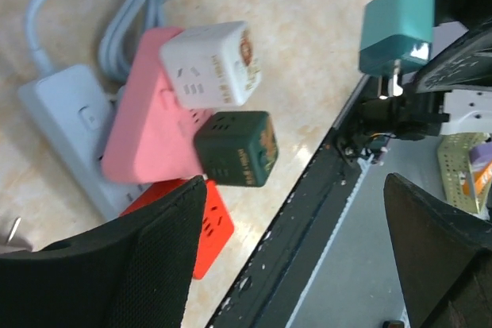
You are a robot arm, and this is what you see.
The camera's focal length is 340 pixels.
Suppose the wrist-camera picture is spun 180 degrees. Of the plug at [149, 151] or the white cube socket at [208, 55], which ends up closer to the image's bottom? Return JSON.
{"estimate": "the white cube socket"}

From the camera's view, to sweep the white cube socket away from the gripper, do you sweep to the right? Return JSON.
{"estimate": "no"}

